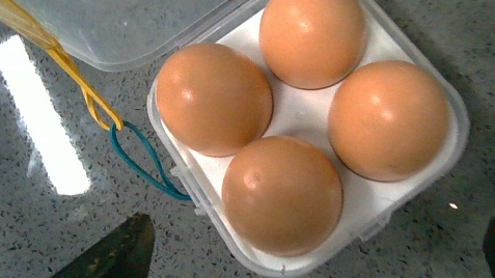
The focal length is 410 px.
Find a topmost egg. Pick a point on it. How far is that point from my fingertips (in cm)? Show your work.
Where the fingertips would meet: at (310, 227), depth ≈ 10.0 cm
Topmost egg: at (312, 31), depth ≈ 14.4 cm
Forward = object depth − fingertip depth = 14.4 − 10.0 = 4.4 cm
Right of the fingertips ≈ 0.4 cm
Down from the fingertips ≈ -5.8 cm
Distance = √(forward² + right² + down²) = √(4.4² + 0.4² + (-5.8)²) = 7.3 cm
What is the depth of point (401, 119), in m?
0.131
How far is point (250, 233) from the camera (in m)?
0.133
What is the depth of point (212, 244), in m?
0.189
